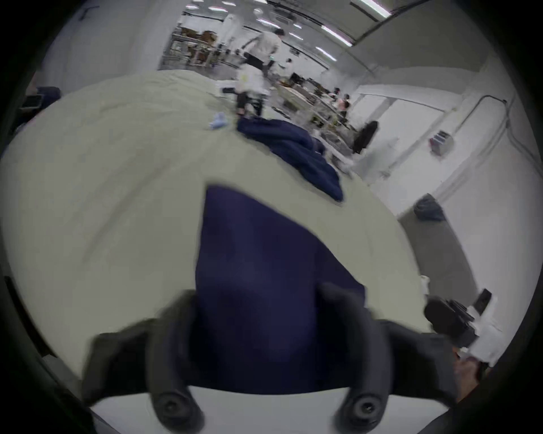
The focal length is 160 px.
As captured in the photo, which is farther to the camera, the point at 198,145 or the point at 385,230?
the point at 385,230

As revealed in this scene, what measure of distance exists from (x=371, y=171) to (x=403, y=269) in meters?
2.863

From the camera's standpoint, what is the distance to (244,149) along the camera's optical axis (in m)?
0.329

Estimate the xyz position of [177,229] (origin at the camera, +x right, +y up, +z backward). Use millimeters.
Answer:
(-104, -13, -158)

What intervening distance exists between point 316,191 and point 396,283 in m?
0.401

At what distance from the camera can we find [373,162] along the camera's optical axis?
2755mm

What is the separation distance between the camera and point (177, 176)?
7.73 inches

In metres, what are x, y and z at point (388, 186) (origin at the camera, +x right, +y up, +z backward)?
(1.901, 0.502, -2.154)

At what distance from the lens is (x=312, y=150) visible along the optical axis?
0.449 meters

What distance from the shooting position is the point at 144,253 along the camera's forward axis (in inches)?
4.86

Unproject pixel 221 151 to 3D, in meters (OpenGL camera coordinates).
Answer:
(-0.096, 0.126, -0.280)

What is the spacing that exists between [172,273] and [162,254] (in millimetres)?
22

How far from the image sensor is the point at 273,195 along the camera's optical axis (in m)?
0.285

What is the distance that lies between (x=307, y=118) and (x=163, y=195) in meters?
4.384

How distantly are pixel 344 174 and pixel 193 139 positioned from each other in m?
0.653

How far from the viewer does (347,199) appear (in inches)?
19.74

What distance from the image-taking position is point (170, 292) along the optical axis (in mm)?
118

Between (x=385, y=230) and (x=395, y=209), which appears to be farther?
(x=395, y=209)

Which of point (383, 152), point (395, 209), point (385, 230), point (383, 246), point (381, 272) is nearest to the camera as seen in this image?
point (381, 272)

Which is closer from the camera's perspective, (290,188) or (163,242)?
(163,242)

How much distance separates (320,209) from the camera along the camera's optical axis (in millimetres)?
352

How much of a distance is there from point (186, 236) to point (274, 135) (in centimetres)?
33.5

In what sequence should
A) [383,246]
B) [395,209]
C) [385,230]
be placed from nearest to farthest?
1. [383,246]
2. [385,230]
3. [395,209]
